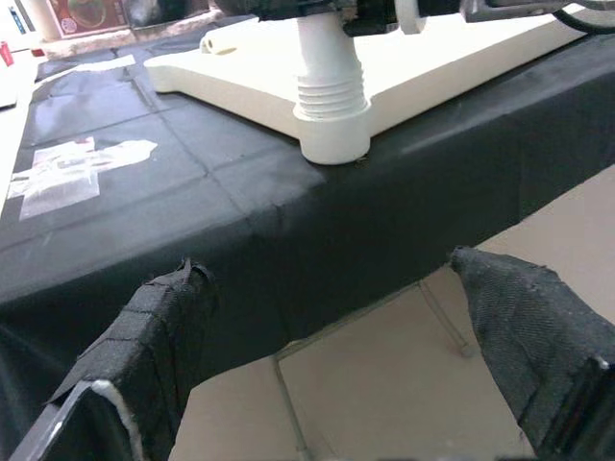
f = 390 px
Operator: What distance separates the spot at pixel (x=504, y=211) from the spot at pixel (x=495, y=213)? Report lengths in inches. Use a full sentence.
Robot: A string stretched from the spot at pixel (x=504, y=211) to the spot at pixel (x=495, y=213) would measure 0.4 in.
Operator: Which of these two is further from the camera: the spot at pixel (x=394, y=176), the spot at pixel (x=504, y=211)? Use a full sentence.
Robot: Of the spot at pixel (x=394, y=176) and the spot at pixel (x=504, y=211), the camera is farther from the spot at pixel (x=504, y=211).
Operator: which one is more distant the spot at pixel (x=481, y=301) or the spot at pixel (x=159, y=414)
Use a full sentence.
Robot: When the spot at pixel (x=481, y=301) and the spot at pixel (x=159, y=414) are compared by camera distance, the farther is the spot at pixel (x=481, y=301).
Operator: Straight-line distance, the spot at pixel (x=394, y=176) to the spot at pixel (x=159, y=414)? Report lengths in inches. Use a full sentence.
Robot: In the real scene, the spot at pixel (x=394, y=176) and the spot at pixel (x=159, y=414) are separated by 9.3 in, point to point.
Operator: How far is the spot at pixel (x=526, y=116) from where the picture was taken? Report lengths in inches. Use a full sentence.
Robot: The spot at pixel (x=526, y=116) has a depth from the camera of 12.7 in.
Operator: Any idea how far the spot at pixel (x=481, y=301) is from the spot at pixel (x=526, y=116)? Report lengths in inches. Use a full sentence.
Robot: The real-world distance between the spot at pixel (x=481, y=301) and the spot at pixel (x=526, y=116) is approximately 11.4 in.
